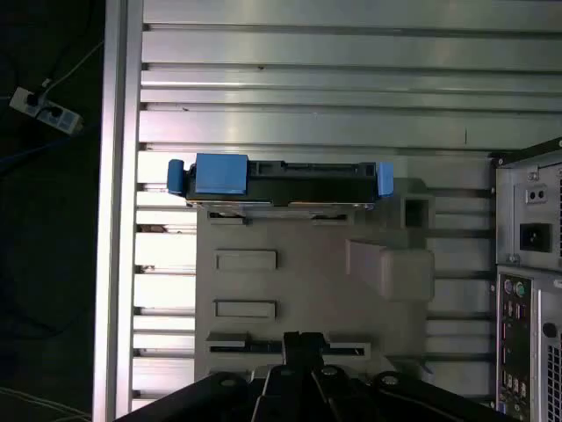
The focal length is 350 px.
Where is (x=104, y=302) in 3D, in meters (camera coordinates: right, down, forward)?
(-0.168, 0.084, 0.332)

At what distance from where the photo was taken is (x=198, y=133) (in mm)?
340

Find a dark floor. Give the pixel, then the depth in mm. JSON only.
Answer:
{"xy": [43, 264], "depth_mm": 1141}

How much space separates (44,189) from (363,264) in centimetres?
122.9

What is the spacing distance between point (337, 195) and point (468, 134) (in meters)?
0.231

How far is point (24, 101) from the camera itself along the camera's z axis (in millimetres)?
1135

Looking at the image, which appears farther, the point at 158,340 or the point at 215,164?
the point at 158,340

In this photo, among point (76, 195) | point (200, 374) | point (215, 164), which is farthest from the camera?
point (76, 195)

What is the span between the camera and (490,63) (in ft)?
1.118

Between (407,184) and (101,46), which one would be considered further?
(101,46)

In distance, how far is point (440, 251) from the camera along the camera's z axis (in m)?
0.335

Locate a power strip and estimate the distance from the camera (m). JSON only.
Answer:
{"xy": [39, 105], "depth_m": 1.131}

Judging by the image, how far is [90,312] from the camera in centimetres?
114.1

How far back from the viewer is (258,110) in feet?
1.121

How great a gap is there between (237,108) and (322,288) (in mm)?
192

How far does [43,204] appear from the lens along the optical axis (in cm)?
114.6

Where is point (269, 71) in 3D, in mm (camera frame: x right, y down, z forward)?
(-10, -141, 342)

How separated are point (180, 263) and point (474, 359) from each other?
0.298 m

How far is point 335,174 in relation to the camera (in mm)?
183
